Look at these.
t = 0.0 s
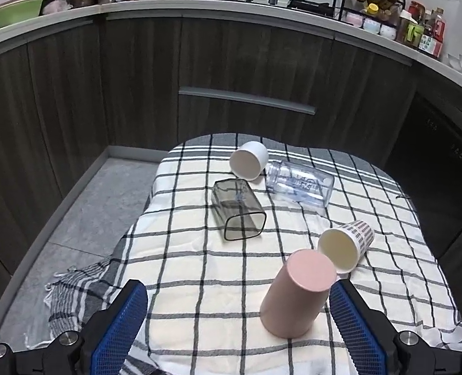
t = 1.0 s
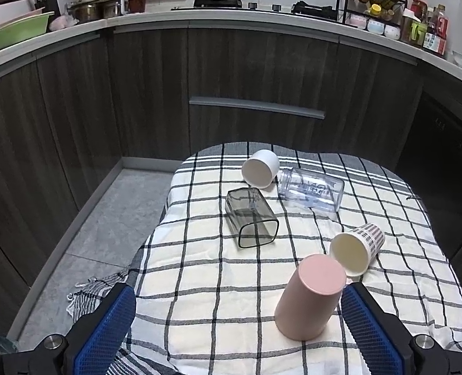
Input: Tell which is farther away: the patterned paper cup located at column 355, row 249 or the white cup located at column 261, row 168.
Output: The white cup.
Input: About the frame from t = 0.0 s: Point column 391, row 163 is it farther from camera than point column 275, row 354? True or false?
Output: True.
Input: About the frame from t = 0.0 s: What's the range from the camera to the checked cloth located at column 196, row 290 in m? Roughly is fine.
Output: About 0.35 m.
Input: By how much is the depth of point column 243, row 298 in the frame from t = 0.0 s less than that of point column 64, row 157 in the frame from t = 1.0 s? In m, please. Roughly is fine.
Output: 0.57 m.
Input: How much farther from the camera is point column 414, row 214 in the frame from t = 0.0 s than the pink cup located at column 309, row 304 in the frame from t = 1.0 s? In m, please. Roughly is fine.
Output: 0.27 m.
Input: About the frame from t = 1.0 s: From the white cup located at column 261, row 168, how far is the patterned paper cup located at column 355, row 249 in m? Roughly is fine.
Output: About 0.25 m.
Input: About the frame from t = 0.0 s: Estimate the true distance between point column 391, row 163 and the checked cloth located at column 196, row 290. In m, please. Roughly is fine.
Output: About 1.12 m.
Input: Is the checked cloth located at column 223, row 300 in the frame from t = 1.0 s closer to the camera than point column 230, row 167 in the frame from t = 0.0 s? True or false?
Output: True.
